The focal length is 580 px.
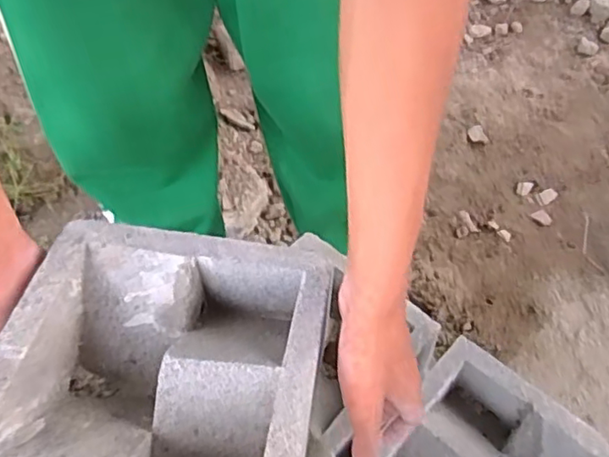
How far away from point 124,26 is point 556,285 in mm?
844

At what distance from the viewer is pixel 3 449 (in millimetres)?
358

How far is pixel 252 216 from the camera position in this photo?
111.7 centimetres

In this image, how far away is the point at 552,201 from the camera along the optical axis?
1147 mm

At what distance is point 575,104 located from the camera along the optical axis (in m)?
1.29

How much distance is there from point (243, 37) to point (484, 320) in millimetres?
673

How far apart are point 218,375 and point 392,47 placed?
0.23m

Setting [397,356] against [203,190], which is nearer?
[397,356]

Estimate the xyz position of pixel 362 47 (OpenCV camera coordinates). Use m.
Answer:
(0.036, -0.107, 0.338)

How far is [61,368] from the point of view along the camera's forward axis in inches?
16.60

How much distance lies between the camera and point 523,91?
1.30 metres

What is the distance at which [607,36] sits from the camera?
4.508 ft

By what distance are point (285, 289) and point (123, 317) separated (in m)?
0.12

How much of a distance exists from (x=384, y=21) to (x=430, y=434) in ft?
1.25

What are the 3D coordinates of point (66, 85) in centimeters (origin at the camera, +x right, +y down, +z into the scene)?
(-22.7, -14.1, 60.2)

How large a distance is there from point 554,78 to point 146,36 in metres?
1.07

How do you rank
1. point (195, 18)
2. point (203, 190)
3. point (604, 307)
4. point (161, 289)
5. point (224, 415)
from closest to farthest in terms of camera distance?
1. point (224, 415)
2. point (161, 289)
3. point (195, 18)
4. point (203, 190)
5. point (604, 307)

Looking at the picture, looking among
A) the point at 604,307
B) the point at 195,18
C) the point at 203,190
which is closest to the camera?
the point at 195,18

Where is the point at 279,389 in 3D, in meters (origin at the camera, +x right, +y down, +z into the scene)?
(-0.013, 0.100, 0.368)

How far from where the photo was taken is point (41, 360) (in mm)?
397

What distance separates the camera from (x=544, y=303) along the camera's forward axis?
1014 millimetres

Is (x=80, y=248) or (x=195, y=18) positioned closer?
(x=80, y=248)
